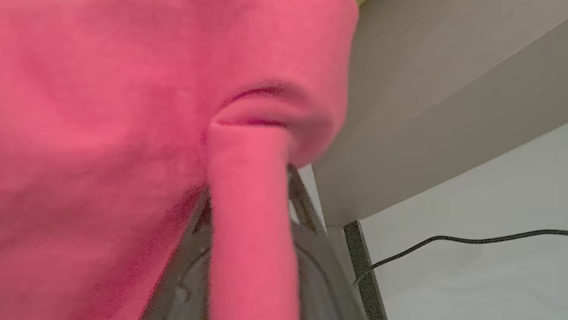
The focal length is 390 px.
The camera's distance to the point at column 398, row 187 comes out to 664mm.
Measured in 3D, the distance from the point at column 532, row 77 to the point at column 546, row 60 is 25mm.
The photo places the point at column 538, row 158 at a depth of 580mm.
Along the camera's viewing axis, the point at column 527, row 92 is 468mm out.
